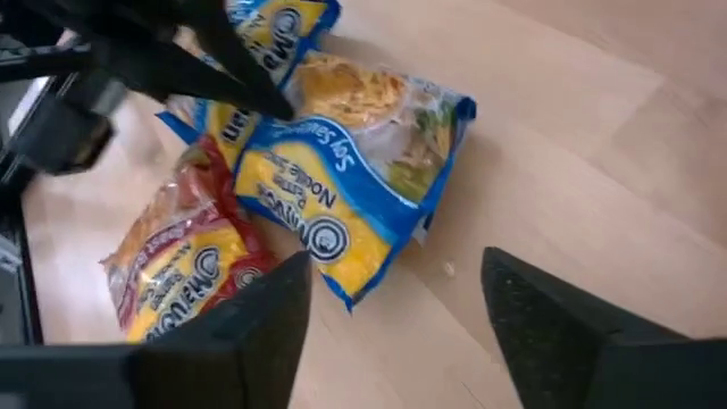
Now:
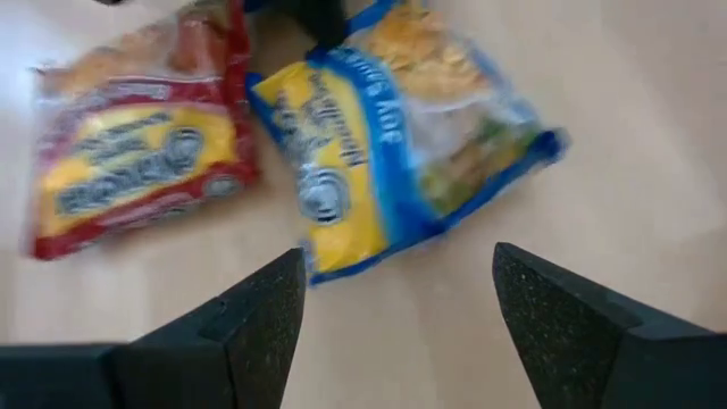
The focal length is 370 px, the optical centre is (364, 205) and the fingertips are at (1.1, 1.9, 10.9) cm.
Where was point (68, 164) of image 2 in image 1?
[140, 317]
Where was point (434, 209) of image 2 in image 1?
[411, 199]
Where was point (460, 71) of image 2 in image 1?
[379, 85]
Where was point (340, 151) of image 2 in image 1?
[317, 197]
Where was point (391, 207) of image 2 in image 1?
[377, 216]
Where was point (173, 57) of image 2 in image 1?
[179, 202]
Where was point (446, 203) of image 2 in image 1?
[417, 189]
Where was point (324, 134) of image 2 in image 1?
[300, 194]
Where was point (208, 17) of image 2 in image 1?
[192, 161]
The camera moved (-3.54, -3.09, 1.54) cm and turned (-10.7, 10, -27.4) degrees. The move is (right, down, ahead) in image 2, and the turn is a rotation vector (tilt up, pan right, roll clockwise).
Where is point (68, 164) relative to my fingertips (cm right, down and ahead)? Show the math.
In image 1: (140, 317)
Lens distortion: small
Without the rotation = (140, 317) rotated by (10.7, -10, 27.4) degrees = (31, 113)
Parallax in y = 113 − 164 = -51 px
Pixels from centre = 113 − 205 = -92 px
Depth = (focal length × move down − pixels from centre × move ahead) ÷ parallax = (370 × (-3.09) − (-92) × 1.54) ÷ (-51) = (-1143.3 − (-141.68)) ÷ (-51) = -1001.62 ÷ (-51) = 19.6 cm
Right of the camera ≈ -15.9 cm
Down from the camera ≈ -2.2 cm
From the fingertips = (right, down, depth) − fingertips = (-15.9, -2.2, 19.6) − (1.1, 1.9, 10.9) = (-17.0, -4.1, 8.7) cm
Between the fingers? no
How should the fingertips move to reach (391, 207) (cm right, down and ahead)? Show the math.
In image 1: (377, 216)
Lens distortion: small
Without the rotation = (377, 216) rotated by (10.7, -10, 27.4) degrees = (324, 138)
Parallax in y = 138 − 207 = -69 px
Pixels from centre = 138 − 205 = -67 px
Depth = (focal length × move down − pixels from centre × move ahead) ÷ parallax = (370 × (-3.09) − (-67) × 1.54) ÷ (-69) = (-1143.3 − (-103.18)) ÷ (-69) = -1040.12 ÷ (-69) = 15.1 cm
Right of the camera = (x − centre x) × depth ÷ focal length = (391 − 364) × 15.1 ÷ 370 = 1.1 cm
Down from the camera = (y − centre y) × depth ÷ focal length = (207 − 205) × 15.1 ÷ 370 = 0.1 cm
From the fingertips = (right, down, depth) − fingertips = (1.1, 0.1, 15.1) − (1.1, 1.9, 10.9) = (0.0, -1.8, 4.2) cm
Between the fingers? no
